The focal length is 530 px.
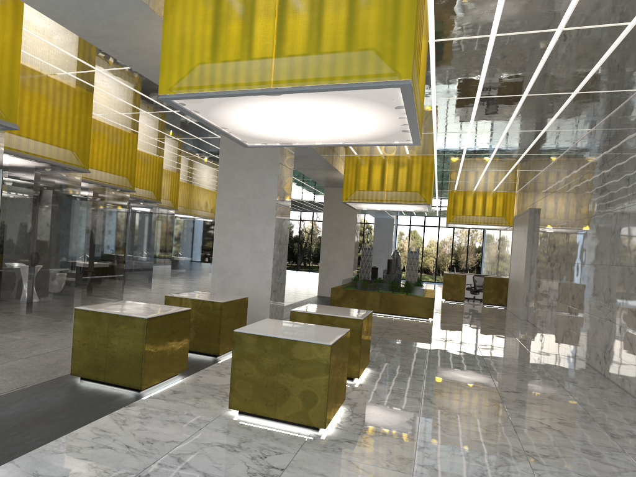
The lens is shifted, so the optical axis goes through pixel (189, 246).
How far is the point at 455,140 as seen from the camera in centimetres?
1609

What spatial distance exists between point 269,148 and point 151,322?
6958mm

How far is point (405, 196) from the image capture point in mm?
19132

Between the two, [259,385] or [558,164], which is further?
[558,164]

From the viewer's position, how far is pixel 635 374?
9706 millimetres

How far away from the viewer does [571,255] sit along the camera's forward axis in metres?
15.0

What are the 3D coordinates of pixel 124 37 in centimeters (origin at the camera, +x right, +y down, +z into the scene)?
(-99, -323, 819)

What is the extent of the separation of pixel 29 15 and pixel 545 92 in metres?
10.4

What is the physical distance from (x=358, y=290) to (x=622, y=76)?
11599mm

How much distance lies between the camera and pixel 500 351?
535 inches

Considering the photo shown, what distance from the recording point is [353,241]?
1006 inches

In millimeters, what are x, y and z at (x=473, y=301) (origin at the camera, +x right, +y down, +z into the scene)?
(15307, 2961, 28552)

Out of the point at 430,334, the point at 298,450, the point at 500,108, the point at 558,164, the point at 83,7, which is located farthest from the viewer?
the point at 558,164

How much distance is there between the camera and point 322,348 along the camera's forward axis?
656cm

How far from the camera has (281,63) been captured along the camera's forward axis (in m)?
6.23

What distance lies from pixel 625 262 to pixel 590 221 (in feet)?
10.2

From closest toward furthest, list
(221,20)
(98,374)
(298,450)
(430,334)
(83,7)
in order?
(298,450) < (221,20) < (83,7) < (98,374) < (430,334)

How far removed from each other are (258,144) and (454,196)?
886 inches

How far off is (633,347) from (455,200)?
1964 centimetres

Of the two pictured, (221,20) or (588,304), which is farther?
(588,304)

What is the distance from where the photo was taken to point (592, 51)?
8.79 m

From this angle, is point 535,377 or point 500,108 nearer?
point 535,377

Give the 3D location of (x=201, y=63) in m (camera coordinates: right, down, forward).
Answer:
(0.16, -2.31, 6.67)
